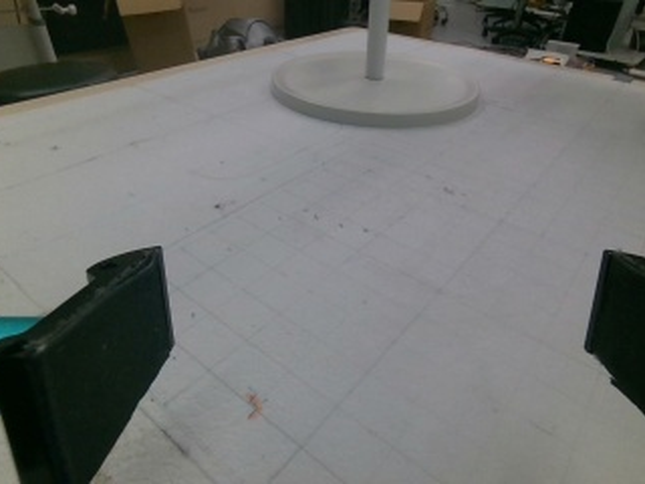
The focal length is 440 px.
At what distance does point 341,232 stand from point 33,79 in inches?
44.94

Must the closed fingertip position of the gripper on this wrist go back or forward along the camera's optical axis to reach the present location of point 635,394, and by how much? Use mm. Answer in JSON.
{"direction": "back", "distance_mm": 40}

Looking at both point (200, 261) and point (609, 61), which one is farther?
point (609, 61)

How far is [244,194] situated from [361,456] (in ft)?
0.590

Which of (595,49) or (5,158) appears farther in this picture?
(595,49)

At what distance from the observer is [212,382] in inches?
6.51

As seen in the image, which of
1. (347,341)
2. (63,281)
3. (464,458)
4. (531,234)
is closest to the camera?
(464,458)

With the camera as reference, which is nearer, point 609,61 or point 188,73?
point 188,73

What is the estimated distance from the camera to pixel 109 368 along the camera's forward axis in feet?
0.220

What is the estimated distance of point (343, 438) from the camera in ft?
0.485

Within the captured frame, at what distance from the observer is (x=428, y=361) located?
17.4cm

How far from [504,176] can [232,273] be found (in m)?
0.205

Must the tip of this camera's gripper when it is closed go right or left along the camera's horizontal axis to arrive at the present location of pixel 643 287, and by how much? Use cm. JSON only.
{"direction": "right", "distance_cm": 4.1}

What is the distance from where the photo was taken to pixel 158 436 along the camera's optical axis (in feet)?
0.485

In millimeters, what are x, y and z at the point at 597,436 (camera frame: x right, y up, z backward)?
(96, -68, -149)

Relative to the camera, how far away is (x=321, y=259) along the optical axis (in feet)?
0.746

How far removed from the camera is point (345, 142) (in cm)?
34.8

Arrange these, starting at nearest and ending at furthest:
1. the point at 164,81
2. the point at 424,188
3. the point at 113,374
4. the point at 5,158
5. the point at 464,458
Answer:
the point at 113,374 < the point at 464,458 < the point at 424,188 < the point at 5,158 < the point at 164,81

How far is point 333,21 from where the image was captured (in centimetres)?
268.5

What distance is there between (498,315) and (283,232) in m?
0.120

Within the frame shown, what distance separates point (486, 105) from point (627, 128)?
128mm

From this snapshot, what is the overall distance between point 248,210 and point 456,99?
0.248m

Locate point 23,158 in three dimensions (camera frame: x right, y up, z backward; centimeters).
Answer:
(-21.1, 5.9, -31.2)

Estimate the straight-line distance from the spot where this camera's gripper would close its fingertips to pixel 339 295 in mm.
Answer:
94

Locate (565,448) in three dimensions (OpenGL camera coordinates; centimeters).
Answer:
(8.3, -7.0, -14.6)

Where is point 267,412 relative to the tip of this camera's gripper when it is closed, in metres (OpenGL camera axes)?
(-0.032, -0.053, -0.042)

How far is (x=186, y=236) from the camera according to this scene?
24.0 cm
